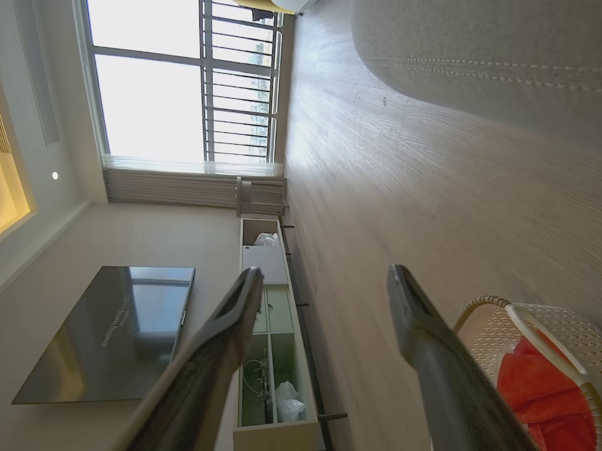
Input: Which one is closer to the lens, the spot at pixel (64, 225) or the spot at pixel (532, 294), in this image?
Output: The spot at pixel (532, 294)
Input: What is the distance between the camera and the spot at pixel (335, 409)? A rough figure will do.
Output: 1.5m
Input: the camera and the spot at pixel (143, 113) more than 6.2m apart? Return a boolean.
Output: False
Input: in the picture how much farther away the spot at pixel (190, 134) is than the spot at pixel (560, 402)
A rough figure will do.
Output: 3.2m
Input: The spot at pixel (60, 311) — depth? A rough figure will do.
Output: 2.1m
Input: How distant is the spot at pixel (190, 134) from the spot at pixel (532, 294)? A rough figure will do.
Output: 3.6m
